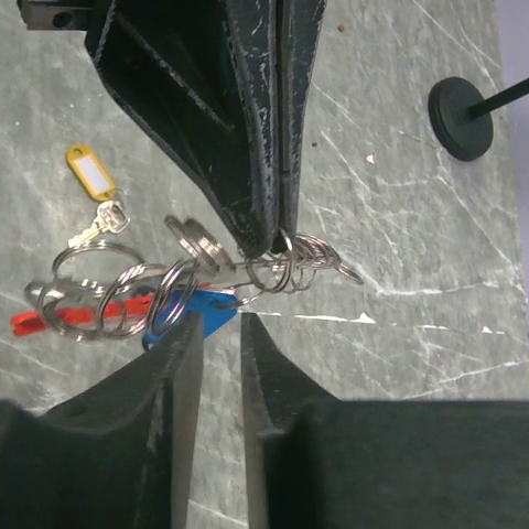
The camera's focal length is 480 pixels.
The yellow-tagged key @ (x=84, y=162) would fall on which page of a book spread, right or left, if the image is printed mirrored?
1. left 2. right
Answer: 2
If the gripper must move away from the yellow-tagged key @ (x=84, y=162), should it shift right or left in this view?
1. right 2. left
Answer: 1
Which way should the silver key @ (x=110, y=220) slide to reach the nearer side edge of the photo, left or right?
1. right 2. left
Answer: 2
